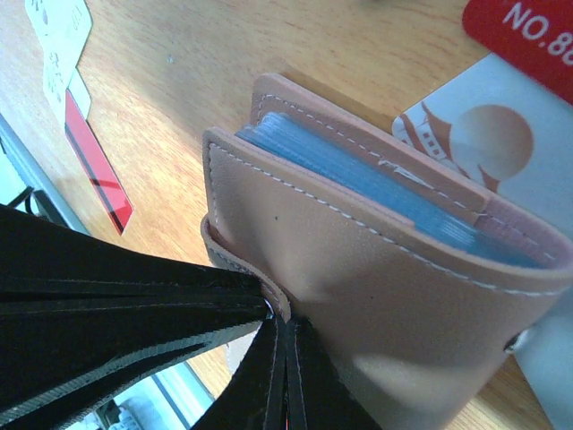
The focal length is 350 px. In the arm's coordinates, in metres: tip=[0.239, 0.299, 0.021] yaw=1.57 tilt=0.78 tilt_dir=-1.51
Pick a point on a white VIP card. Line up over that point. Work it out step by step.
White VIP card: pixel (492, 124)
Where the gripper would land: (325, 307)
Error right in the image ≈ 0.032 m
Error up in the image ≈ 0.061 m
Image right, in the arm's axes = (cos(yaw), sin(yaw)) = (cos(1.57), sin(1.57)) = (0.001, 1.000)
Image up, in the arm's axes = (-sin(yaw), cos(yaw)) = (-1.000, 0.001)
Move = error right × image right + error up × image up = 0.032 × (0.001, 1.000) + 0.061 × (-1.000, 0.001) = (-0.061, 0.032) m
Goal = tip + move = (0.239, 0.299) + (-0.061, 0.032) = (0.178, 0.331) m
Length of the move = √((-0.061)² + 0.032²) = 0.069 m
Lined up already (within 0.02 m)? 0.069 ≥ 0.02, so no
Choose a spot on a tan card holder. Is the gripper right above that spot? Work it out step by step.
Tan card holder: pixel (416, 317)
Where the gripper would land: (325, 307)
Error right in the image ≈ 0.031 m
Error up in the image ≈ 0.027 m (measured parallel to the ground, though from here the point appears below the landing spot)
Image right, in the arm's axes = (cos(yaw), sin(yaw)) = (cos(1.57), sin(1.57)) = (0.001, 1.000)
Image up, in the arm's axes = (-sin(yaw), cos(yaw)) = (-1.000, 0.001)
Move = error right × image right + error up × image up = 0.031 × (0.001, 1.000) + 0.027 × (-1.000, 0.001) = (-0.027, 0.031) m
Goal = tip + move = (0.239, 0.299) + (-0.027, 0.031) = (0.212, 0.330) m
Length of the move = √((-0.027)² + 0.031²) = 0.041 m
Lined up (within 0.02 m)? 0.041 ≥ 0.02, so no
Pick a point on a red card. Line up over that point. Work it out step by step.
Red card: pixel (102, 176)
Where the gripper would land: (325, 307)
Error right in the image ≈ -0.181 m
Error up in the image ≈ -0.011 m (measured parallel to the ground, though from here the point appears above the landing spot)
Image right, in the arm's axes = (cos(yaw), sin(yaw)) = (cos(1.57), sin(1.57)) = (0.001, 1.000)
Image up, in the arm's axes = (-sin(yaw), cos(yaw)) = (-1.000, 0.001)
Move = error right × image right + error up × image up = -0.181 × (0.001, 1.000) + (-0.011) × (-1.000, 0.001) = (0.011, -0.181) m
Goal = tip + move = (0.239, 0.299) + (0.011, -0.181) = (0.250, 0.118) m
Length of the move = √(0.011² + (-0.181)²) = 0.181 m
Lined up already (within 0.02 m)? 0.181 ≥ 0.02, so no
